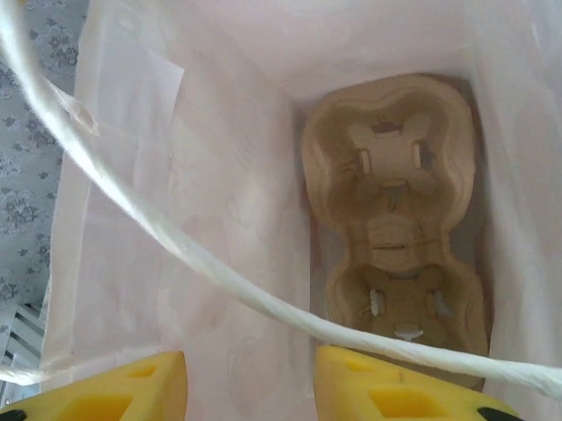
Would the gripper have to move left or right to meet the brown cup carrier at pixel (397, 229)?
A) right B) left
A)
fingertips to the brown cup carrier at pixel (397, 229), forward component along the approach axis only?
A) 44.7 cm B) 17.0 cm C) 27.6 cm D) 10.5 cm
B)
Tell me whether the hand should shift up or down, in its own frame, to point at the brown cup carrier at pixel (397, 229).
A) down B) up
A)
